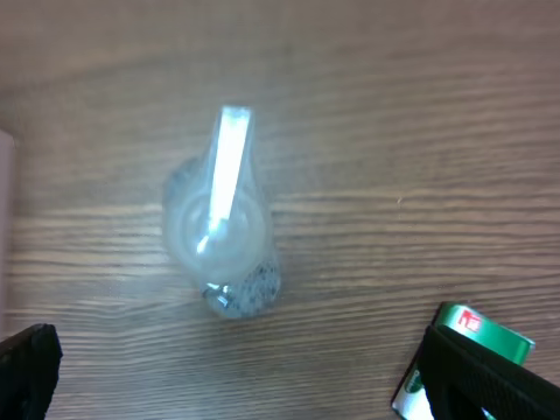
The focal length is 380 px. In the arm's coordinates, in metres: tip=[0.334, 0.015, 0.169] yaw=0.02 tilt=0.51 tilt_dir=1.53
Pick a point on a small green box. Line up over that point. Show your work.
Small green box: at (497, 337)
Spot straight below the gripper: (225, 276)
Offset right in the picture ~ 0.179 m
Offset up in the picture ~ -0.037 m
Picture right, in the arm's axes = (cos(yaw), sin(yaw)) = (cos(0.02), sin(0.02)) = (1.000, 0.020)
Picture up, in the arm's axes = (-sin(yaw), cos(yaw)) = (-0.020, 1.000)
Move = offset right * picture right + offset up * picture up = 0.179 * (1.000, 0.020) + (-0.037) * (-0.020, 1.000) = (0.180, -0.033) m
New position = tip + move = (0.334, 0.015) + (0.180, -0.033) = (0.514, -0.018) m
Length of the move = sqrt(0.180**2 + (-0.033)**2) = 0.183 m
Lined up to begin with (within 0.02 m)? 0.183 >= 0.02, so no
